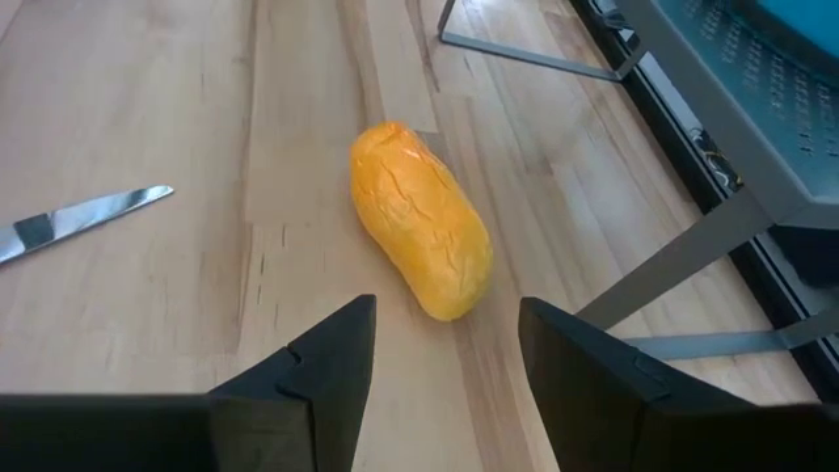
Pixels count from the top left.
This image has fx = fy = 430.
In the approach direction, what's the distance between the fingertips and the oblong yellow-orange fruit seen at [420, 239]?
0.105 m forward.
